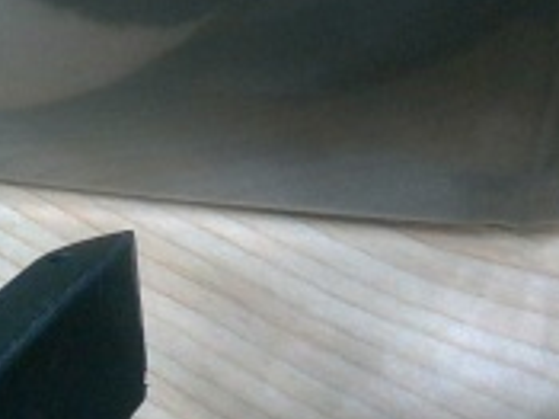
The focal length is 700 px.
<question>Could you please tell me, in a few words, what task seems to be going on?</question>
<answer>Unclear; perhaps approaching a grey surface</answer>
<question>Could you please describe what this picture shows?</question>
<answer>A dark gripper finger is at the lower left over a pale, wood-grained surface, with a smooth, slightly shiny grey object across the top.</answer>
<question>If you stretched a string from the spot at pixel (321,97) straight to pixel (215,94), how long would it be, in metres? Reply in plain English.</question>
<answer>Estimated: 0.015 m.</answer>
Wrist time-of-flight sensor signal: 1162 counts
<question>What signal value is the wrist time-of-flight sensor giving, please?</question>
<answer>The wrist time-of-flight sensor signal is 1162 counts.</answer>
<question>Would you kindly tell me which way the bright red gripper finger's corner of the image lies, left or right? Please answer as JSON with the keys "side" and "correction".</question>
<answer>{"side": "left", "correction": "The gripper finger is black or very dark, not bright red."}</answer>
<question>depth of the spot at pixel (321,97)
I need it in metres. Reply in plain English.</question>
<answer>Close to 0.091 m.</answer>
